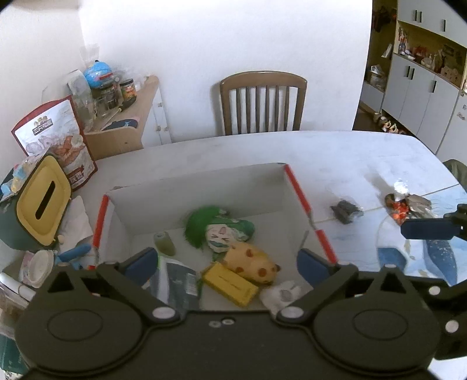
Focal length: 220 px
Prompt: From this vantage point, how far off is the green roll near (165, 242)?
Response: About 0.295 m

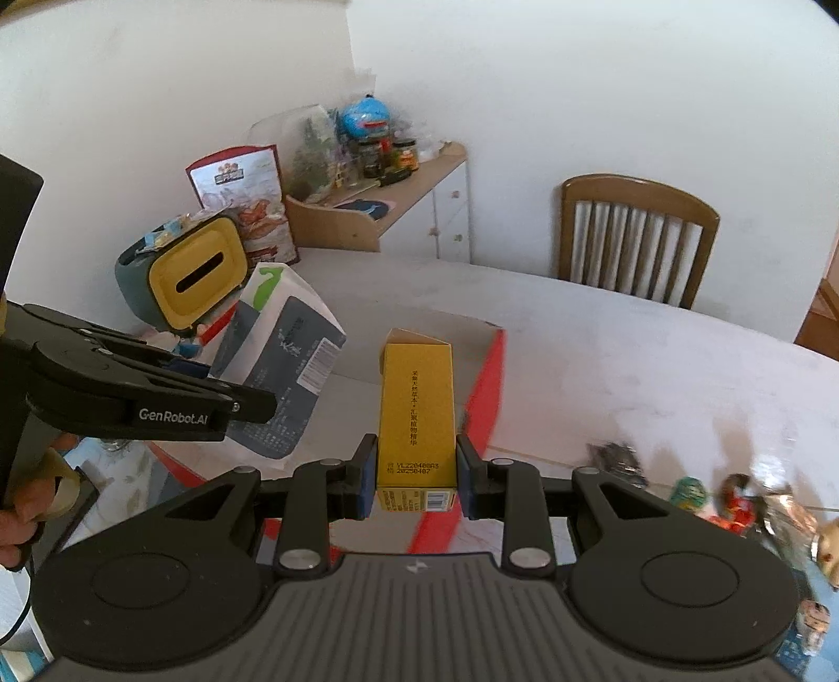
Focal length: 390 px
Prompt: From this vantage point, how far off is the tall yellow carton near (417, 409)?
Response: About 0.139 m

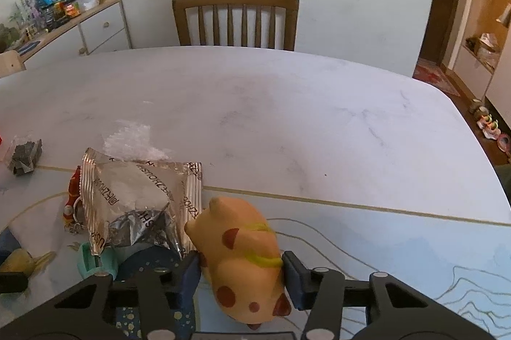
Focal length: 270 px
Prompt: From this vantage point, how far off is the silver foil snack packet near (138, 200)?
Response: About 0.159 m

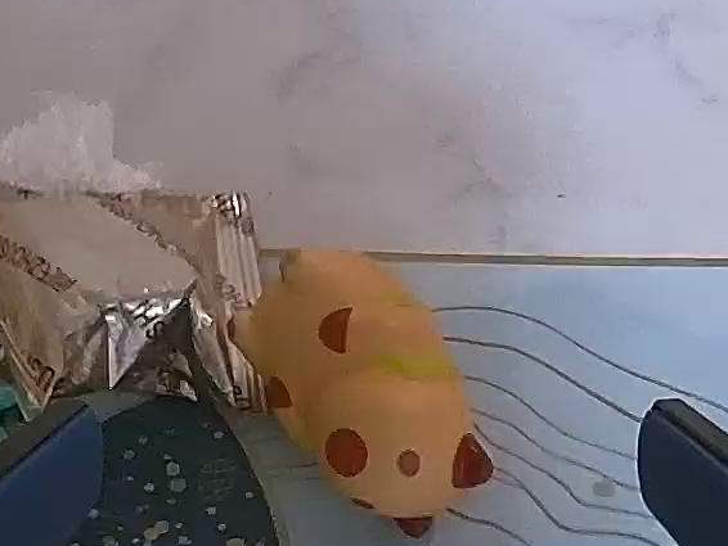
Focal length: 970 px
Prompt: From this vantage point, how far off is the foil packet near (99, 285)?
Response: About 0.244 m

